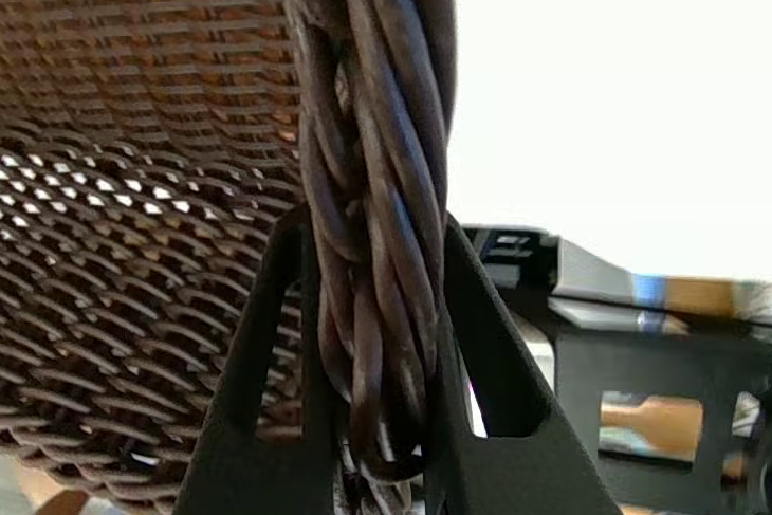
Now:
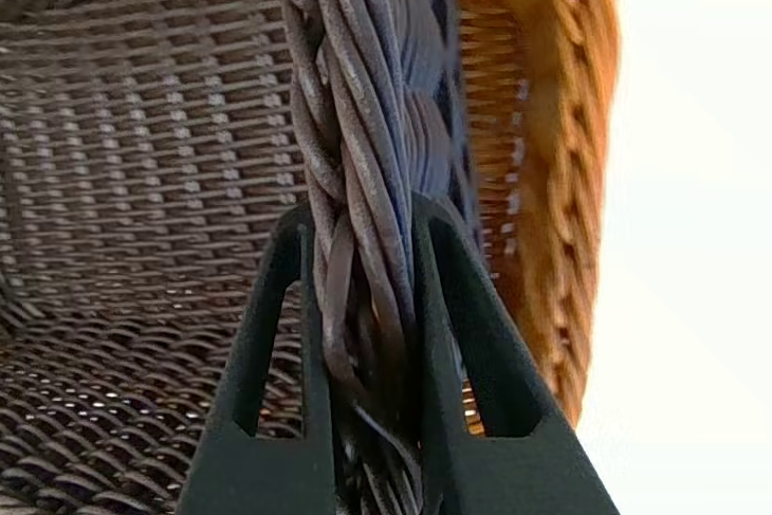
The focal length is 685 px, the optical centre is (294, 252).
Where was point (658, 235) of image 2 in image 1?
out of view
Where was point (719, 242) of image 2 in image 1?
out of view
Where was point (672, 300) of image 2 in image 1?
[493, 28]
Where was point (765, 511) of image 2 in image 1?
[573, 217]
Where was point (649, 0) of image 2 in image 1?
out of view
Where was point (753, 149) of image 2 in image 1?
out of view
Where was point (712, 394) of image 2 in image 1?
[529, 115]
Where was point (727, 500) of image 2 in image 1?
[544, 212]
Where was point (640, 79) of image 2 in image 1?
out of view
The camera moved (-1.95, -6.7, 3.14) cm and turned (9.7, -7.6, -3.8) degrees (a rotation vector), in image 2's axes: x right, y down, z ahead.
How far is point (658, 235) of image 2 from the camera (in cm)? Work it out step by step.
Match in image 1: out of view, so can't triangulate
Depth by eye ≈ 29.7 cm
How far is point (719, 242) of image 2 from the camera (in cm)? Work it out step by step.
Match in image 1: out of view, so can't triangulate
Depth by eye ≈ 28.6 cm
